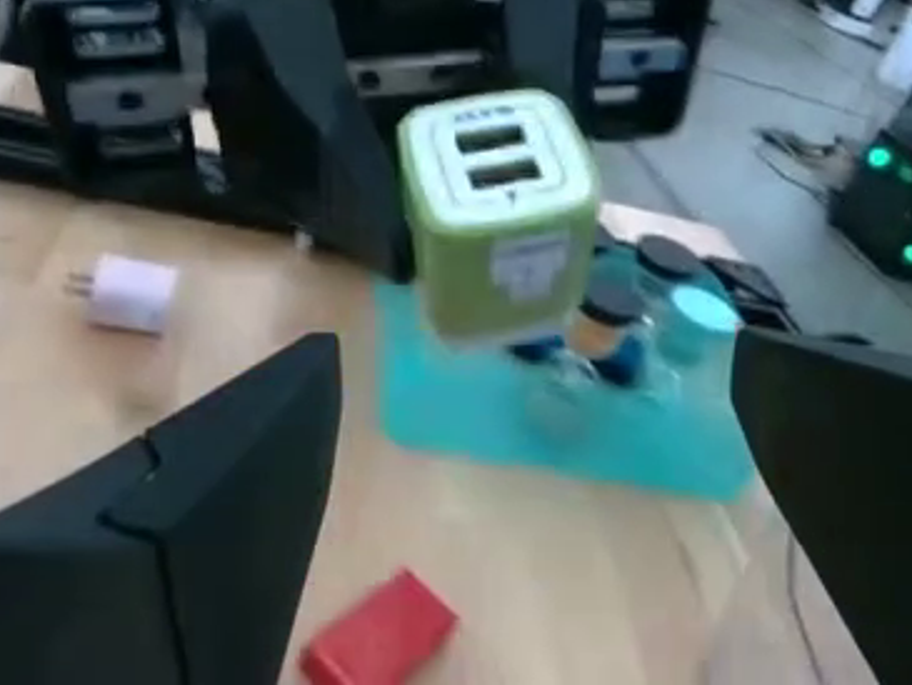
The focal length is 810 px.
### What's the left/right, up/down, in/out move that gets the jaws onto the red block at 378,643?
left by 4.9 centimeters, down by 22.2 centimeters and forward by 15.7 centimeters

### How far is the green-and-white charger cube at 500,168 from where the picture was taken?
14.5 centimeters

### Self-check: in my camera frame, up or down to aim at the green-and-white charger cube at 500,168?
up

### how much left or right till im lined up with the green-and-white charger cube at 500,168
left by 0.5 centimeters

